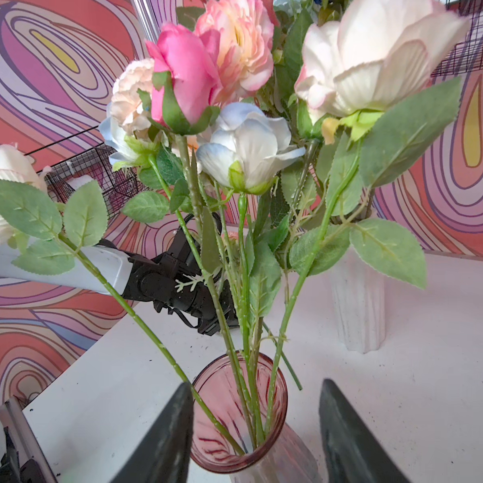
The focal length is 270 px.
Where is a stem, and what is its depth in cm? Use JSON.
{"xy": [228, 436], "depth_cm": 25.6}
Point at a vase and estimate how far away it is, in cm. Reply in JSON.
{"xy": [357, 280], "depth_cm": 38.9}
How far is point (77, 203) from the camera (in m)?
0.224
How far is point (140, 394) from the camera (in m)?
0.532
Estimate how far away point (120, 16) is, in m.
0.709
